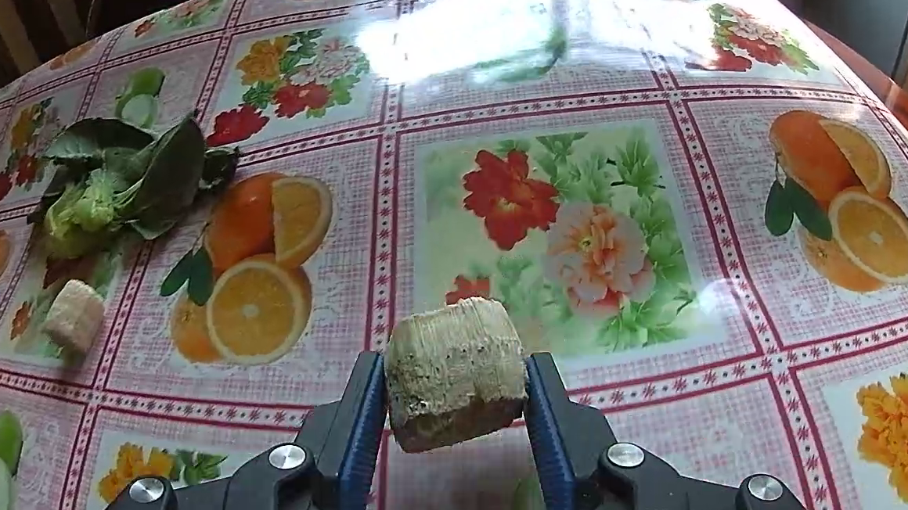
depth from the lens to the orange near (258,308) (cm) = 16.8
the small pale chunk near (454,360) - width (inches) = 1.3
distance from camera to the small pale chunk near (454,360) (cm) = 10.6
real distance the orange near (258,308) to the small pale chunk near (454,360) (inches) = 3.8
